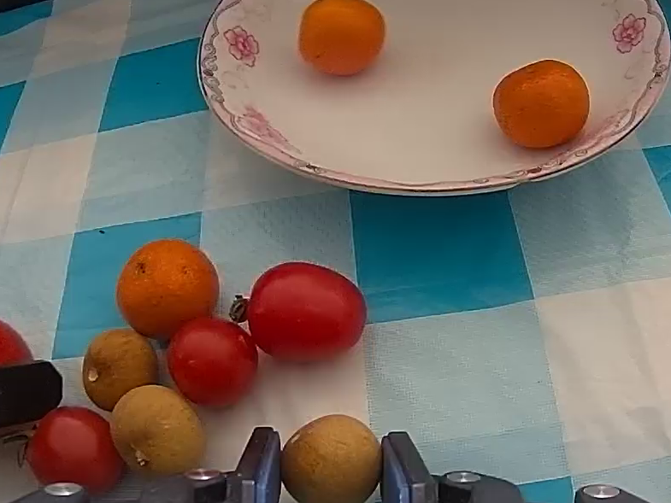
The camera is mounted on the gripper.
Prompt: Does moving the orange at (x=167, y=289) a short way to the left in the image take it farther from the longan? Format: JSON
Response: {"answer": "yes"}

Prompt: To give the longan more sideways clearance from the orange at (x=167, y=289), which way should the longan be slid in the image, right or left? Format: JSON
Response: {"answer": "right"}

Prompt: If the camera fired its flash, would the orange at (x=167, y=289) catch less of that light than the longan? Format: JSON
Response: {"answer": "yes"}

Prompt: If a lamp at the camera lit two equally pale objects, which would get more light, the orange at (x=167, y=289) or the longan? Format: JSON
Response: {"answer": "the longan"}

